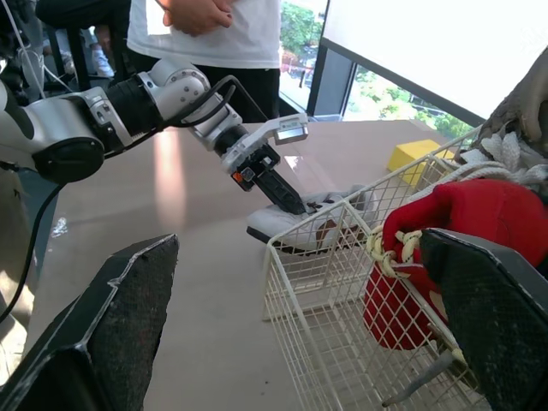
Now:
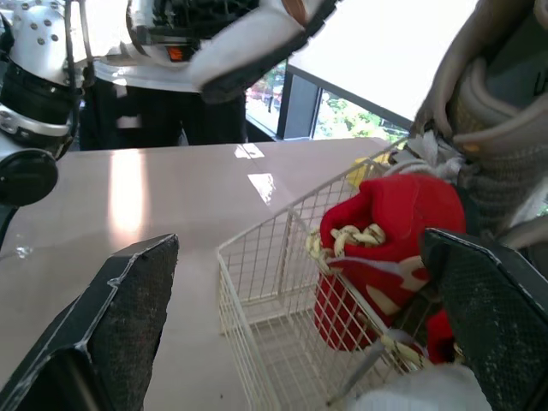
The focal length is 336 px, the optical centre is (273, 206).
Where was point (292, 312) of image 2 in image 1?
[337, 304]
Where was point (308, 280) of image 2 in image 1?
[353, 272]
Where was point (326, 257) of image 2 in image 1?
[390, 260]
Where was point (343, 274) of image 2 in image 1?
[409, 280]
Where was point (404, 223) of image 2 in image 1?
[485, 235]
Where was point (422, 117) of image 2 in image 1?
[504, 116]
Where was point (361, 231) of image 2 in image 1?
hidden
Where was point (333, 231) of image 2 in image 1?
[398, 234]
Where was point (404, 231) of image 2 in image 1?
hidden
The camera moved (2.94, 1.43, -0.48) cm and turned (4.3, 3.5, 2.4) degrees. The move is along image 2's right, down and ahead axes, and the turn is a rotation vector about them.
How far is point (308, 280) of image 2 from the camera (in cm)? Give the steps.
In image 1: (353, 272)
Lens distortion: small
Without the rotation = (353, 272) rotated by (-4.3, -3.5, -2.4) degrees = (336, 295)
Disparity in x = 336 - 308 = 28 px
Pixels from centre = 336 - 273 = 63 px
Depth = (focal length * move right - pixels from centre * move ahead) / disparity = (336 * 2.94 - 63 * (-0.48)) / 28 = (987.84 - (-30.24)) / 28 = 1018.08 / 28 = 36.4 cm
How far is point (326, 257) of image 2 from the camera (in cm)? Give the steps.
In image 1: (390, 260)
Lens distortion: small
Without the rotation = (390, 260) rotated by (-4.3, -3.5, -2.4) degrees = (372, 280)
Disparity in x = 372 - 326 = 46 px
Pixels from centre = 372 - 273 = 99 px
Depth = (focal length * move right - pixels from centre * move ahead) / disparity = (336 * 2.94 - 99 * (-0.48)) / 46 = (987.84 - (-47.52)) / 46 = 1035.36 / 46 = 22.5 cm
